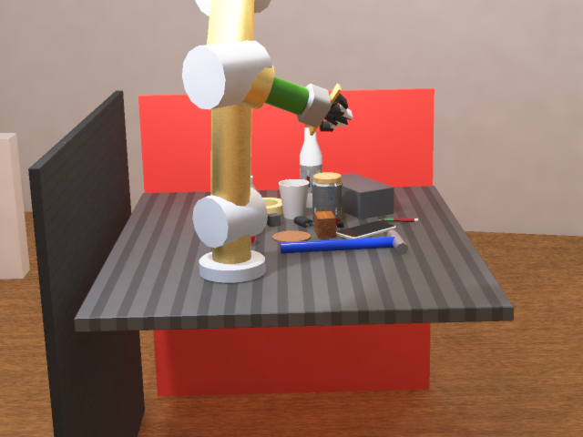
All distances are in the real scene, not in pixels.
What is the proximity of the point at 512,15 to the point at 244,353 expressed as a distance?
2.29m

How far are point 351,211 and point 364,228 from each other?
0.494 feet

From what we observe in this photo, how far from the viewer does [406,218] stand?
2.48m

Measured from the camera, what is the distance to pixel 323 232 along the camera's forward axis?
2.36 meters

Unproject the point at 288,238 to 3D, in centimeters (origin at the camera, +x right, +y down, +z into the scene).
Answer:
(-0.8, 4.9, 235.4)

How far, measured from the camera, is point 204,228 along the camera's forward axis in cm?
206.7

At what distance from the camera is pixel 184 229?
2.46m

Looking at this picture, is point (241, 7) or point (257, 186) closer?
point (241, 7)

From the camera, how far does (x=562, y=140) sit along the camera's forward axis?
15.153 ft

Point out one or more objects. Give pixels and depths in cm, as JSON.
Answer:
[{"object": "block", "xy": [324, 224], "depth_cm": 235.7}, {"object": "box", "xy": [366, 197], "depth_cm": 251.5}]

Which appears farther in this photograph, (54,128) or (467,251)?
(54,128)

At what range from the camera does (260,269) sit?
2090 millimetres

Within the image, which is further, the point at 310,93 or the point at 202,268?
the point at 202,268

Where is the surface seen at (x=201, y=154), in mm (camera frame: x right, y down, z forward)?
(-266, -191, 2926)

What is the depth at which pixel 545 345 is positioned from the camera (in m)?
3.46

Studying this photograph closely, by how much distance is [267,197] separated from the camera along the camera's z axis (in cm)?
276.7

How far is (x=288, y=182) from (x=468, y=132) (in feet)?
7.63

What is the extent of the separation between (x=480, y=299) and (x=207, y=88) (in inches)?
27.15
